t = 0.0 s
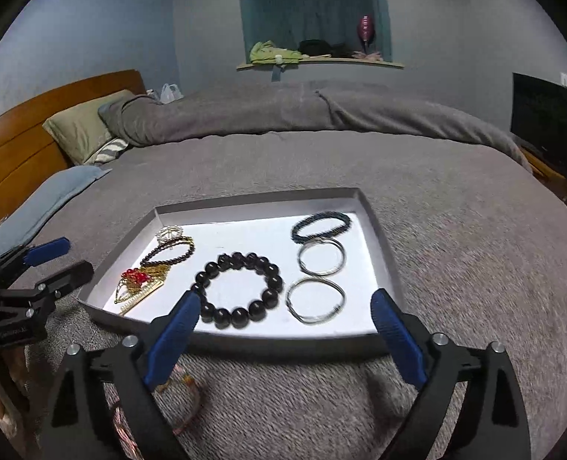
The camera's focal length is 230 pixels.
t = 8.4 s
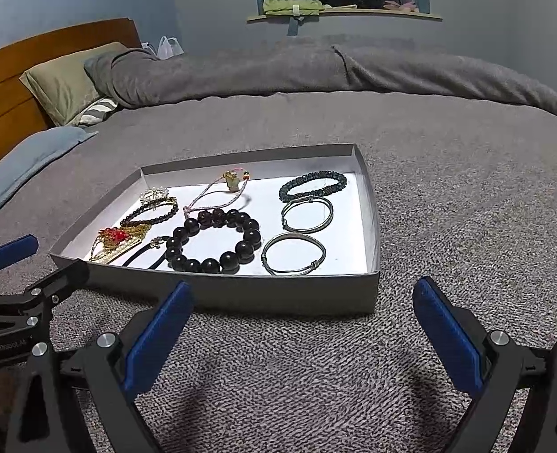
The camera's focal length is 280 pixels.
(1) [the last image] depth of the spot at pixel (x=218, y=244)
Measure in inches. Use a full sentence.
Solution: Along the camera's viewing axis, the spot at pixel (x=218, y=244) is 9.3 inches out.
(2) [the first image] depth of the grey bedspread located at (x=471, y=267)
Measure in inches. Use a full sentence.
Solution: The scene depth at the grey bedspread located at (x=471, y=267) is 6.8 inches.
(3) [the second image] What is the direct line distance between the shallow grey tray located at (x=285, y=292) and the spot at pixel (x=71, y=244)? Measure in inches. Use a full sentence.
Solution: The vector from the shallow grey tray located at (x=285, y=292) to the spot at pixel (x=71, y=244) has a length of 9.5 inches.
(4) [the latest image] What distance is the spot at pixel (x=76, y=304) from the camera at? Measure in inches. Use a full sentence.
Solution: The spot at pixel (x=76, y=304) lies at roughly 7.4 inches from the camera.
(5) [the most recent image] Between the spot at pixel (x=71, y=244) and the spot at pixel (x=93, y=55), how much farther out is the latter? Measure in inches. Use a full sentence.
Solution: The additional distance from the camera to the spot at pixel (x=93, y=55), beyond the spot at pixel (x=71, y=244), is 27.9 inches.
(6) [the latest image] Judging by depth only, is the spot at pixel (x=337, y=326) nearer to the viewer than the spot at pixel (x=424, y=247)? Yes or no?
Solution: Yes.
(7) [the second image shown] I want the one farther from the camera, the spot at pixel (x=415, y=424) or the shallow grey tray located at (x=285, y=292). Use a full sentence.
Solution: Of the spot at pixel (x=415, y=424) and the shallow grey tray located at (x=285, y=292), the more distant from the viewpoint is the shallow grey tray located at (x=285, y=292).
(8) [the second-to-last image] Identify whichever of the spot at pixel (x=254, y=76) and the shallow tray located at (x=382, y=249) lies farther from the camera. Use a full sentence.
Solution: In terms of distance to the camera, between the spot at pixel (x=254, y=76) and the shallow tray located at (x=382, y=249) the larger belongs to the spot at pixel (x=254, y=76).
